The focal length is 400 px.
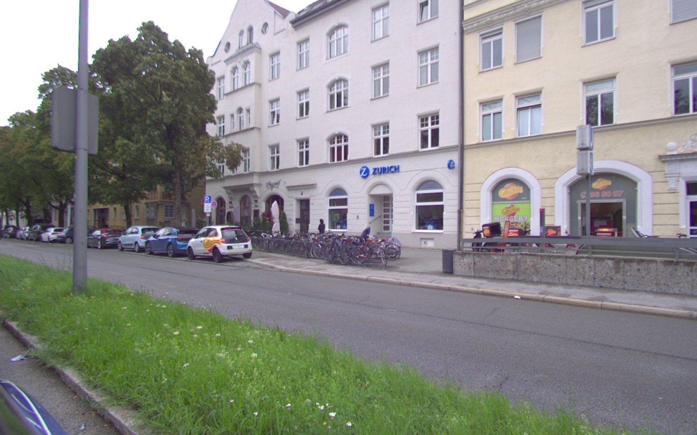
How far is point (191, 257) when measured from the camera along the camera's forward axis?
747 inches

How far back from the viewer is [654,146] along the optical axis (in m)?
15.1

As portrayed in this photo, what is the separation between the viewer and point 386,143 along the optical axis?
2791 cm

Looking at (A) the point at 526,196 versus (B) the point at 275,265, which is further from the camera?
(A) the point at 526,196

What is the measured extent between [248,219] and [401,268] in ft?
71.2

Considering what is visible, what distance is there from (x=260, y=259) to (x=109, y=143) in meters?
15.2

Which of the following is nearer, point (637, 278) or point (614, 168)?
point (637, 278)

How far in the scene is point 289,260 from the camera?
17.6 metres

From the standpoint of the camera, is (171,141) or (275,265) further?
(171,141)

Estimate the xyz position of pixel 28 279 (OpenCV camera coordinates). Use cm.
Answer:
(-597, 113, 749)

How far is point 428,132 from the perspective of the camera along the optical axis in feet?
71.8

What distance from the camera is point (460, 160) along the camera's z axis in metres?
20.3

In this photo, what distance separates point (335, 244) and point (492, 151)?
30.6 feet

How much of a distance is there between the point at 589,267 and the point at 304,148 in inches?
872

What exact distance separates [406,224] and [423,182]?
8.23 feet

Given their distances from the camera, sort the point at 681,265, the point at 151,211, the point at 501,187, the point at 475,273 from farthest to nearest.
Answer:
1. the point at 151,211
2. the point at 501,187
3. the point at 475,273
4. the point at 681,265

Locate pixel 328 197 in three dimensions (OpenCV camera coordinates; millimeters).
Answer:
(-1332, -1314, 26922)

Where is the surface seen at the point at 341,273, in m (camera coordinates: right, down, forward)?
(-0.20, 1.75, 12.87)

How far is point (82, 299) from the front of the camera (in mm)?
5982

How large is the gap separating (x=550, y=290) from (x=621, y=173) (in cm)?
1013

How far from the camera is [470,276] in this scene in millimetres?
11187

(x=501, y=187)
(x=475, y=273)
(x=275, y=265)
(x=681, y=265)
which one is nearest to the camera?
(x=681, y=265)

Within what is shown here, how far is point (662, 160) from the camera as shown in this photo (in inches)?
588
